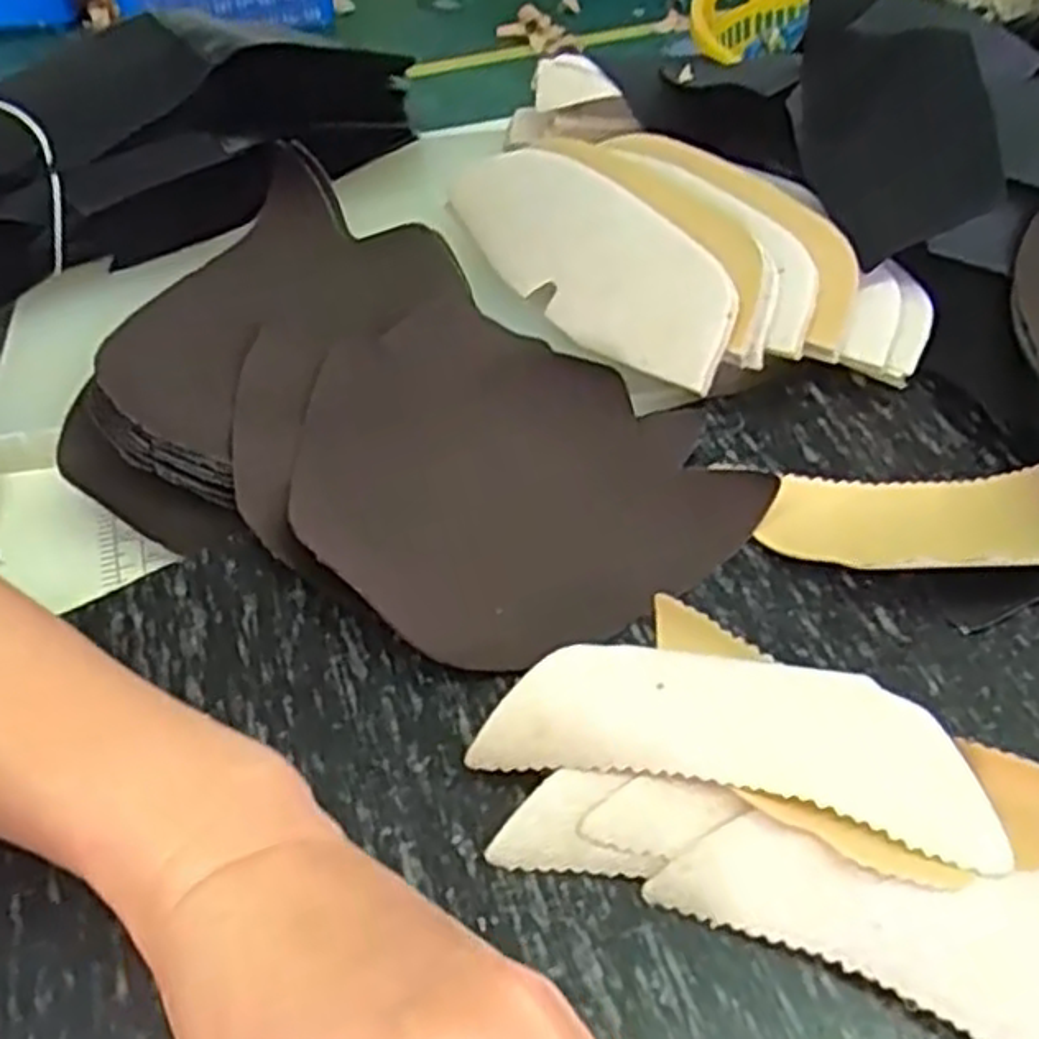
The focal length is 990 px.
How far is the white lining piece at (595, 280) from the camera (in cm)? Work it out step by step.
Endpoints: (463, 173), (719, 364)
Actual size ≈ 13.2 cm
Size in the image = √((719 − 463)² + (364 − 173)²) = 319 px
Distance from the camera = focal length × actual size / size in the image = 990 × 13.2 / 319 = 41.0 cm
